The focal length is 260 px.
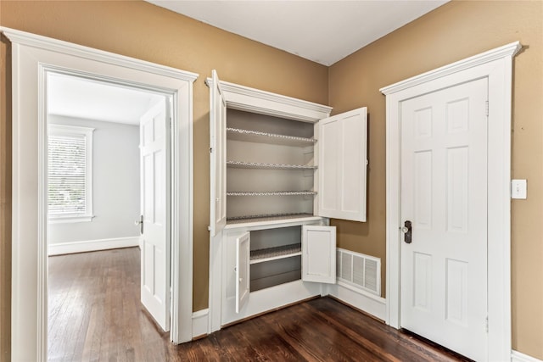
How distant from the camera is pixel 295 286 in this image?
296 cm

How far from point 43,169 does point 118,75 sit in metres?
0.83

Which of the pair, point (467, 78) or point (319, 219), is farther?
point (319, 219)

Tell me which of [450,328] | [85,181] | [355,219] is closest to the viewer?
[450,328]

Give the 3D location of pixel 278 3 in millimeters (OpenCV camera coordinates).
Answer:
(59, -1453, 2141)

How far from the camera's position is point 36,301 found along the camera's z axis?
172 centimetres

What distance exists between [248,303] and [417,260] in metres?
1.66

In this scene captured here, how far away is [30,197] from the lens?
170cm

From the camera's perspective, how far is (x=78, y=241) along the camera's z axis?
532 cm

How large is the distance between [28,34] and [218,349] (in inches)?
103

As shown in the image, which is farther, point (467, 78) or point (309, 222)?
point (309, 222)

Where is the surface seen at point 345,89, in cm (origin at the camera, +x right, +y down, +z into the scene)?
(86, -107, 304)

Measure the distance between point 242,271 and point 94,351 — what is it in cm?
131

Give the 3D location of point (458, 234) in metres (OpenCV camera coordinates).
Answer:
(1.48, 0.42, 2.06)

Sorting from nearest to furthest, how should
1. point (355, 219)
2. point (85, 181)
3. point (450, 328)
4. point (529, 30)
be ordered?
point (529, 30) < point (450, 328) < point (355, 219) < point (85, 181)

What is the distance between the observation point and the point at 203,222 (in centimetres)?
235

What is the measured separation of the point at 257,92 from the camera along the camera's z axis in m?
2.64

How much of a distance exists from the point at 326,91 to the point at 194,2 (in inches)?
69.4

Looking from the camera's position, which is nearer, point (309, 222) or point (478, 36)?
point (478, 36)

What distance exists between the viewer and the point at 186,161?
224 centimetres

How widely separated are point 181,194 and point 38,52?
1.32 metres

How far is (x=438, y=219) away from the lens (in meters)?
2.19

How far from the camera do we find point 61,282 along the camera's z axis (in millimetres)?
3654
